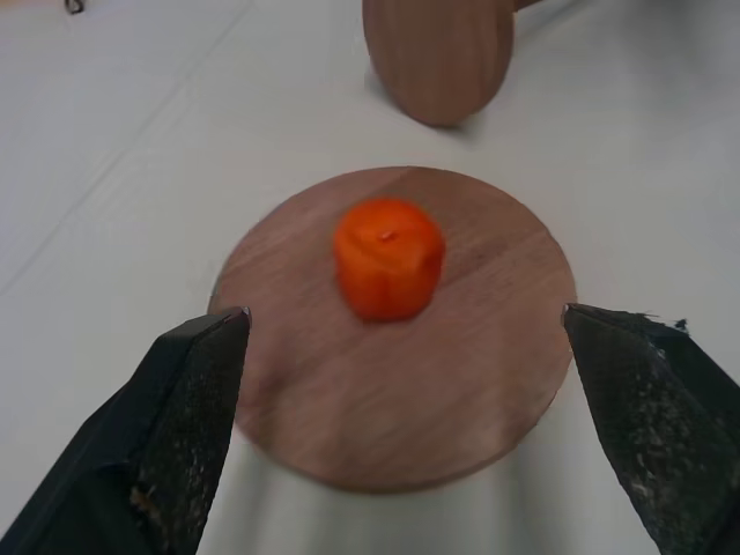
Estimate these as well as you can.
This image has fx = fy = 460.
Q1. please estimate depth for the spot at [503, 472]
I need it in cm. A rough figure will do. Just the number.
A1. 15

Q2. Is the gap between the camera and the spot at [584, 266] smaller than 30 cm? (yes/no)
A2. yes

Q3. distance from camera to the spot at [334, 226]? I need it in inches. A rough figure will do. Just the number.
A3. 8

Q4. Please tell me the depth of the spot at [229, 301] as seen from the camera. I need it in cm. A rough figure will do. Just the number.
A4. 19

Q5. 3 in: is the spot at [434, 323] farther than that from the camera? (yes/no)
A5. yes

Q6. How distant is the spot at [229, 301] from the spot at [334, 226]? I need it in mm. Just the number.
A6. 57

